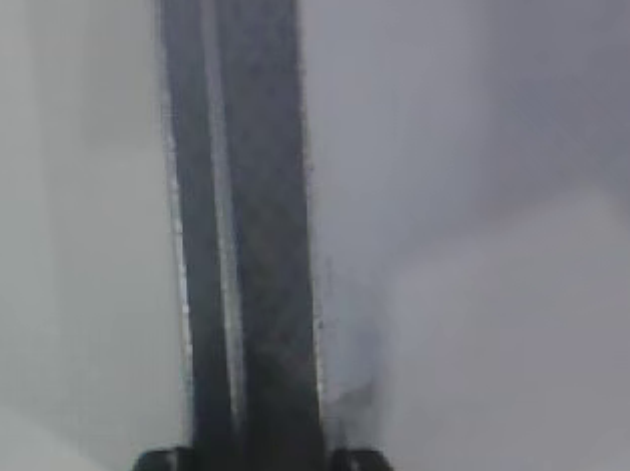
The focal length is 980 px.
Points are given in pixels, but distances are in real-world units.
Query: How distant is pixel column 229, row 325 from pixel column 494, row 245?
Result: ~3.4 cm.
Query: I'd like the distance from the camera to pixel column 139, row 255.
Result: ~12.0 cm.
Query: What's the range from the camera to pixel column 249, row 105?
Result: ~11.7 cm.
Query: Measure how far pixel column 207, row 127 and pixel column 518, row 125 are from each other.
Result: ~3.7 cm.
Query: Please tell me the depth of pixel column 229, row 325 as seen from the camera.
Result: ~12.0 cm.
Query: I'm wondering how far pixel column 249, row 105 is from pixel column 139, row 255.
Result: ~2.3 cm.
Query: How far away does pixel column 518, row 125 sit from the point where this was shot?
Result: ~12.1 cm.
